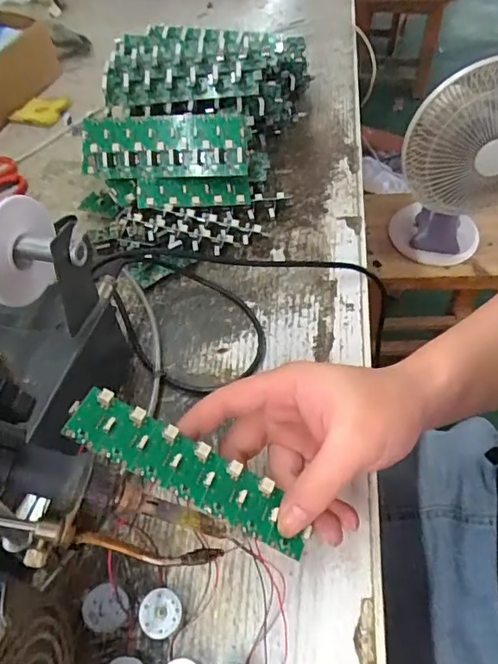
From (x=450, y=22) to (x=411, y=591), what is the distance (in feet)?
7.49

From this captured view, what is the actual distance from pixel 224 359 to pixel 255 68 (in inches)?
9.77

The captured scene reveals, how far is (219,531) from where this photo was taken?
0.22 meters

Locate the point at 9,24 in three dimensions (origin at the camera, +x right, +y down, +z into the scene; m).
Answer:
(-0.300, -0.386, 0.634)

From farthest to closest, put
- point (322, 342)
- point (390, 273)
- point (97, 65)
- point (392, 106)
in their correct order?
point (392, 106), point (390, 273), point (97, 65), point (322, 342)

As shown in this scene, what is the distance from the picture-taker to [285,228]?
1.519 ft

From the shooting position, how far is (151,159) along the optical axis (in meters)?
0.44

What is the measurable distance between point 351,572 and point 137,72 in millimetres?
423

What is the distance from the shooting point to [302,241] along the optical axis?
1.487 ft

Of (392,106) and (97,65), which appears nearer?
(97,65)

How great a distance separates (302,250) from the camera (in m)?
0.45

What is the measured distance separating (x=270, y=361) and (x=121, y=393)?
0.11 meters

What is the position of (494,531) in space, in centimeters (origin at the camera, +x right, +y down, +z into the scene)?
(19.4, 15.8, 40.0)

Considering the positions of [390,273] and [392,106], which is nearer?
[390,273]

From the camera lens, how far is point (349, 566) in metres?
0.29

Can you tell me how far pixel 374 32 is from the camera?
176.3 cm

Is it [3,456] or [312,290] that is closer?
[3,456]

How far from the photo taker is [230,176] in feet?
1.45

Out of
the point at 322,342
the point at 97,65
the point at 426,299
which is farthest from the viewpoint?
the point at 426,299

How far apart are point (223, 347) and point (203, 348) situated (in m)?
0.02

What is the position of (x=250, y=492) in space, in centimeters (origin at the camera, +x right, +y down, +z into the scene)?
(0.1, 8.7, 27.3)

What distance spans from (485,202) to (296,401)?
60.3 centimetres

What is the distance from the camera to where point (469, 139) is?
2.183ft
